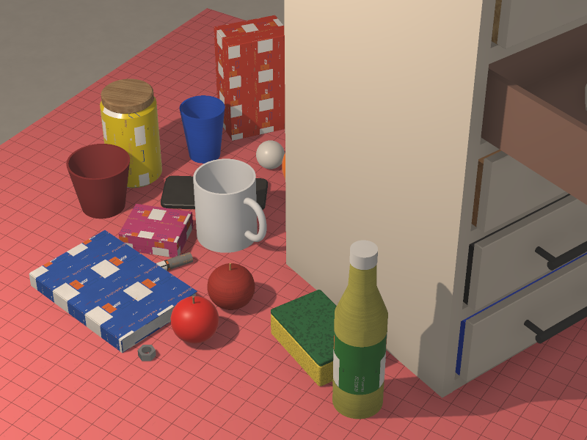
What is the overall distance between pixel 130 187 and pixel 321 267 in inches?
14.27

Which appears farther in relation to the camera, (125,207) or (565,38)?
(125,207)

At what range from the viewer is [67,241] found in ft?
5.558

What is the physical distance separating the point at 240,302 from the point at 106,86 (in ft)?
1.323

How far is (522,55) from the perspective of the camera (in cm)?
130.2

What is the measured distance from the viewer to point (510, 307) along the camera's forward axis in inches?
56.06

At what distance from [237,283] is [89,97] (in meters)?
0.589

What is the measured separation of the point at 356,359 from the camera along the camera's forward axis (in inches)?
53.95

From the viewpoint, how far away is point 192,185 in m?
1.786

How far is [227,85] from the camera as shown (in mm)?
1842

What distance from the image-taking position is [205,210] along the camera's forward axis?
1640 mm

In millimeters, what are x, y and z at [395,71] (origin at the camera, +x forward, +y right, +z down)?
(1288, 108, -156)

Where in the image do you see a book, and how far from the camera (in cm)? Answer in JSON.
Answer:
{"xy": [111, 290], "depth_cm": 157.9}

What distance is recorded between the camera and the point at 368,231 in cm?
145.1

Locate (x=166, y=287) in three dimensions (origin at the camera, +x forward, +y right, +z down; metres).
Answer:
(1.583, -0.165, 0.088)

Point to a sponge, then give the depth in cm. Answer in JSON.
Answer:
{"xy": [307, 333], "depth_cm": 148.6}

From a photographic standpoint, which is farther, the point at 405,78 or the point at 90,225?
the point at 90,225

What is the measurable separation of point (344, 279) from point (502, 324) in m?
0.216

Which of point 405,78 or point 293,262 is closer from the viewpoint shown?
point 405,78
